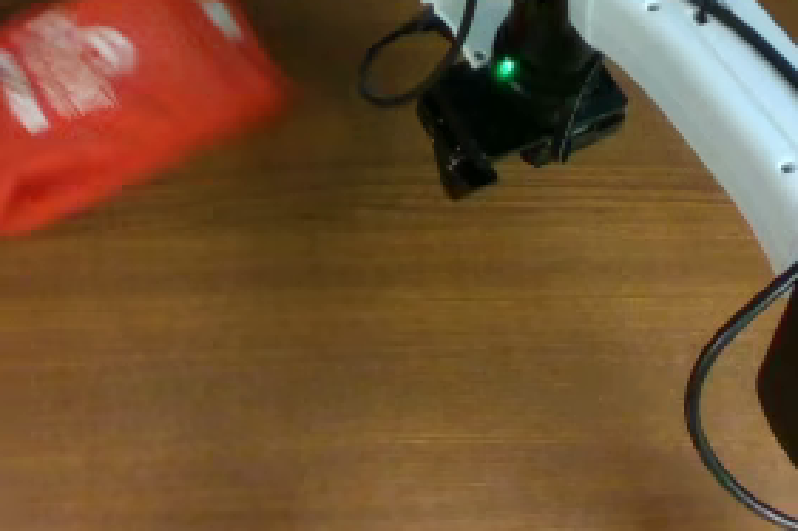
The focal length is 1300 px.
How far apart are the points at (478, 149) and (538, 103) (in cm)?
4.2
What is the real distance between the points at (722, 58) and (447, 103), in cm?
22.9
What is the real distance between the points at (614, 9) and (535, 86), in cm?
13.9
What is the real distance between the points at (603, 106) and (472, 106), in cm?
7.9
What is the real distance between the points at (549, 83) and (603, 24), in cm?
11.8
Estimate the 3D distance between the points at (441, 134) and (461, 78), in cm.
3.5
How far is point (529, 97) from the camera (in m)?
0.713
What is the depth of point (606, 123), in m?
0.773
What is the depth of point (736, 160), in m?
0.532
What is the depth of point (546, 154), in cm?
75.2
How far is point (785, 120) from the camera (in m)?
0.516
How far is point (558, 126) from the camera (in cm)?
73.9
